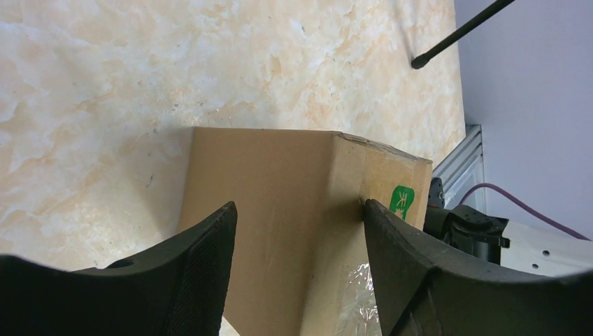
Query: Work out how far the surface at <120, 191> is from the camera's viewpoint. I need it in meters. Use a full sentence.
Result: From where the picture was taken, the surface at <120, 191> is about 0.238 m away.
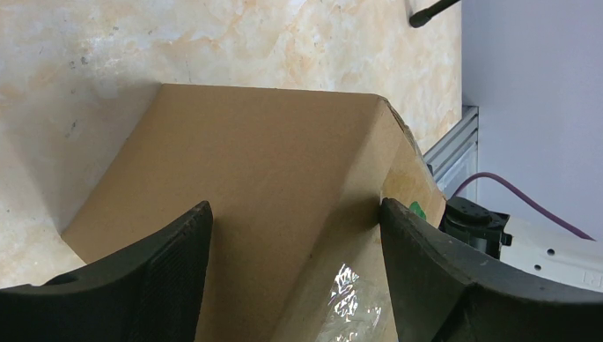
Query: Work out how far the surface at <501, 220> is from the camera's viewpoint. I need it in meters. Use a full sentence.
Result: From where the picture was taken, the surface at <501, 220> is about 0.444 m away.
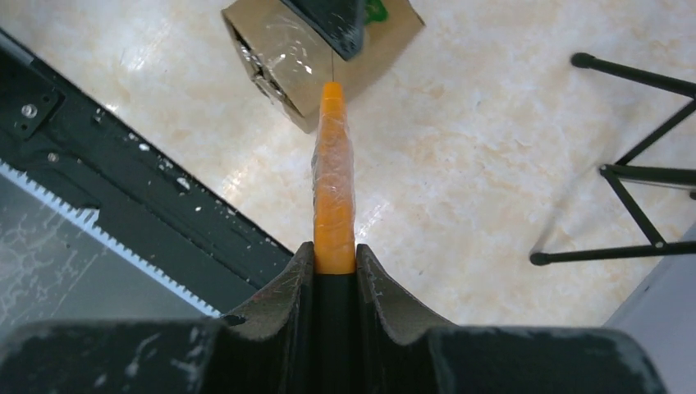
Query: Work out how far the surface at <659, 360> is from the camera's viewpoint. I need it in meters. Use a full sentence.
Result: From where the picture was taken, the surface at <659, 360> is about 0.501 m away.
